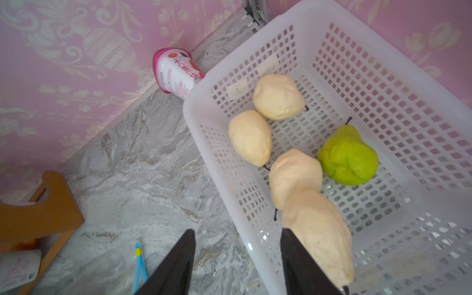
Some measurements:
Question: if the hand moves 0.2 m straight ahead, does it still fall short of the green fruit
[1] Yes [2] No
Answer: [2] No

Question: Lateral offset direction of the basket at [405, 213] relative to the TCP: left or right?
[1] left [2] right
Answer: [2] right

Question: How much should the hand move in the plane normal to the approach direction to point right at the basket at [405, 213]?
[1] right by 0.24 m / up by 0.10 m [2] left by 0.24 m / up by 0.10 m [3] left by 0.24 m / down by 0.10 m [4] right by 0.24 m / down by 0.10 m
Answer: [4] right by 0.24 m / down by 0.10 m

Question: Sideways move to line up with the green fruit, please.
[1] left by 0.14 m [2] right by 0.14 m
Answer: [2] right by 0.14 m

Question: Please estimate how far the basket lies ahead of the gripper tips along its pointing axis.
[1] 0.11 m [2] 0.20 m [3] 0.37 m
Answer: [1] 0.11 m

